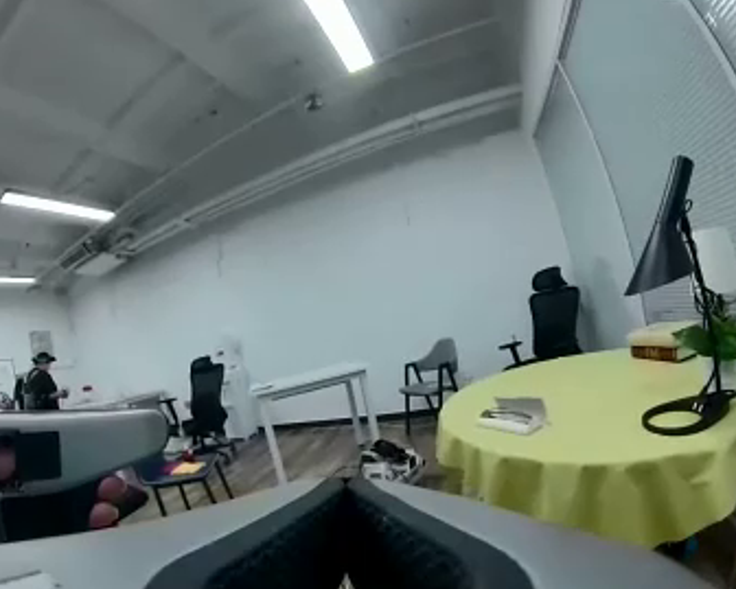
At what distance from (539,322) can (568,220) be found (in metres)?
0.88

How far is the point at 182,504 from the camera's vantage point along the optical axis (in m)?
2.03

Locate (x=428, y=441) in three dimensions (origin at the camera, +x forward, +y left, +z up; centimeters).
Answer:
(258.2, -51.0, -121.3)

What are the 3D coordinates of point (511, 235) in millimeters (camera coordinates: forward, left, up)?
(2962, -1340, 557)

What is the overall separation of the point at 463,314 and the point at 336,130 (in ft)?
7.74

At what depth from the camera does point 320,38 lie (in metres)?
2.70

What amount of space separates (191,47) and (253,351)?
326.5 centimetres

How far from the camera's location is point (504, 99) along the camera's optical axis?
2.63 metres

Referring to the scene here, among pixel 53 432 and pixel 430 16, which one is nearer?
pixel 53 432

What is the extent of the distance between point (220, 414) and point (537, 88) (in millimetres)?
4208

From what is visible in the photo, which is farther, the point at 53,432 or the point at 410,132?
the point at 410,132

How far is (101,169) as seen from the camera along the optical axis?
10.999 ft

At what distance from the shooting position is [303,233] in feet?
12.14

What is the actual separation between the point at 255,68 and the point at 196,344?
3452mm

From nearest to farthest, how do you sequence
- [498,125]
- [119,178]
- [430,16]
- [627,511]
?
[627,511]
[430,16]
[498,125]
[119,178]

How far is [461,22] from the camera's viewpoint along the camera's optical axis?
2.66 meters

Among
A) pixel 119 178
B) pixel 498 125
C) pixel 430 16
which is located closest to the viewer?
pixel 430 16

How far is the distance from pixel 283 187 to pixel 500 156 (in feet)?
7.40

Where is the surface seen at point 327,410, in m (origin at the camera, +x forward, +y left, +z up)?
(3.543, 0.447, -1.300)

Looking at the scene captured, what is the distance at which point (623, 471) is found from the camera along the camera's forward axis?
44.4 cm

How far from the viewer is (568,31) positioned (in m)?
1.42

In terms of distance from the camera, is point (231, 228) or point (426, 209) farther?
point (231, 228)

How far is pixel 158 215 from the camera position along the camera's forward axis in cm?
420.9
